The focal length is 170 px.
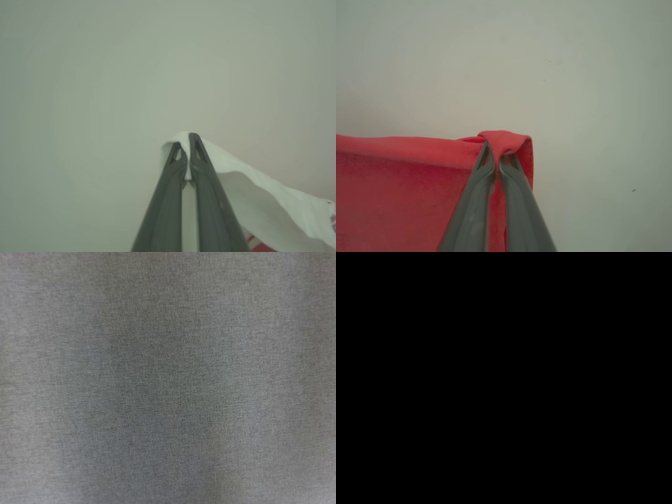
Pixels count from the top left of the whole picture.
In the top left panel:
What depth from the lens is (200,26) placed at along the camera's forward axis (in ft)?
0.970

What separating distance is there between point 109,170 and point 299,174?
1.202ft

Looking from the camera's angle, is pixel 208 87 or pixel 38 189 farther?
pixel 208 87

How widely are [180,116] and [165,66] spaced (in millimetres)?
93

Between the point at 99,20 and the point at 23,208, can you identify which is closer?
the point at 23,208

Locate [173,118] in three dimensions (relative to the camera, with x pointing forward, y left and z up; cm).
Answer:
(27.0, -1.0, 1.1)

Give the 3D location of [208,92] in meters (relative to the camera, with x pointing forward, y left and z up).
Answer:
(0.307, -0.074, 0.061)

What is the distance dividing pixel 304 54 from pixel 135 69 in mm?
329

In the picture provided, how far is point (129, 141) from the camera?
252mm

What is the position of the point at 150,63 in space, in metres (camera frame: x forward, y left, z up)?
(0.290, 0.029, 0.104)

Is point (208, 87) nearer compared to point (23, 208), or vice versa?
point (23, 208)

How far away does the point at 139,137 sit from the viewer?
25.4cm

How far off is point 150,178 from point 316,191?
36.9cm

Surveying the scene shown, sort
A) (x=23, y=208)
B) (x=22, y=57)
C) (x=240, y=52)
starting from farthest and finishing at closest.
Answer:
(x=240, y=52) → (x=22, y=57) → (x=23, y=208)

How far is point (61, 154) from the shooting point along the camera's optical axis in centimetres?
23.6

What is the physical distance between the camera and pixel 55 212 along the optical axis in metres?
0.236

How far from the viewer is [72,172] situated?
0.785 feet

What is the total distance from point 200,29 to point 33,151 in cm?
31.6

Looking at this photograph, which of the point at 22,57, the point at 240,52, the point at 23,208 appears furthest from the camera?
the point at 240,52

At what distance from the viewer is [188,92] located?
0.979ft

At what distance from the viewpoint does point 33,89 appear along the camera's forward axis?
0.240m

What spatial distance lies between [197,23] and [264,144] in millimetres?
248

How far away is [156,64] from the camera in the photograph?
0.291 meters
